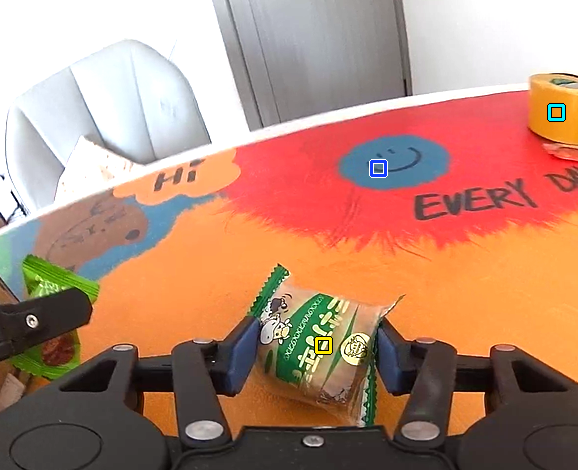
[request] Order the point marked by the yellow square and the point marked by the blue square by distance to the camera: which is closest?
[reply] point marked by the yellow square
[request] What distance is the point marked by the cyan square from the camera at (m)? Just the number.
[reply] 0.257
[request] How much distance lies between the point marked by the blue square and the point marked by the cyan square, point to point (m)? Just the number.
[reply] 0.180
